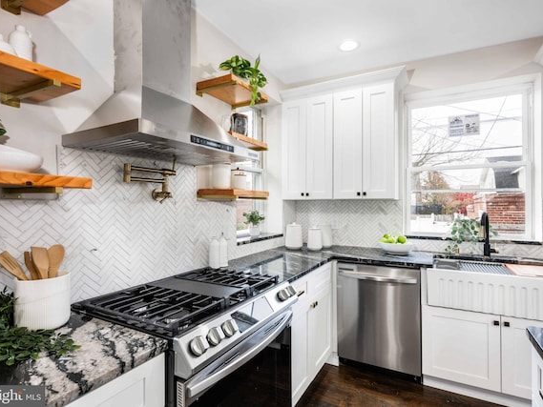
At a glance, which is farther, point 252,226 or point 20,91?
point 252,226

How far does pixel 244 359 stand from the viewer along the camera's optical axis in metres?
1.26

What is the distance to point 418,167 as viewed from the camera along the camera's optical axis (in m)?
2.92

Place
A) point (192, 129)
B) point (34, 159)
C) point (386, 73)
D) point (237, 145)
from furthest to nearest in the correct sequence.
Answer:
1. point (386, 73)
2. point (237, 145)
3. point (192, 129)
4. point (34, 159)

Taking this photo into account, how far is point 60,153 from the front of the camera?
1383mm

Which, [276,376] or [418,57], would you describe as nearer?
[276,376]

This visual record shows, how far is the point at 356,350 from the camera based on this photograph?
2.42 metres

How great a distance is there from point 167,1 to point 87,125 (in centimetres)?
89

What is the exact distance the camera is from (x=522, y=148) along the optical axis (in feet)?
8.28

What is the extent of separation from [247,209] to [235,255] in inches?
24.5

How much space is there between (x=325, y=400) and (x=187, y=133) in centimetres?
199

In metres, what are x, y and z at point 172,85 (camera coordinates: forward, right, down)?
(1.73, -0.56, -0.67)

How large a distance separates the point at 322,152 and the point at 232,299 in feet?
6.29

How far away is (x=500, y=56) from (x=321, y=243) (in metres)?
2.25

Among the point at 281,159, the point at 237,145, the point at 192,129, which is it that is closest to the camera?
the point at 192,129

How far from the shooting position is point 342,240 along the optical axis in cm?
319

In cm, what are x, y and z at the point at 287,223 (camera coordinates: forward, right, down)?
(329, 18, 22)

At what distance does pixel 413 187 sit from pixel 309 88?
143cm

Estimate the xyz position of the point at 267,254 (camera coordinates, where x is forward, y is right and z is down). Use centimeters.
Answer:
(275, -3, 46)

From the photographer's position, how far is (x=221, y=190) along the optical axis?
81.5 inches

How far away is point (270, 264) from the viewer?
229 cm

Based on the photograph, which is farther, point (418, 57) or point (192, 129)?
point (418, 57)

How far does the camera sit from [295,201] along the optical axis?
343cm
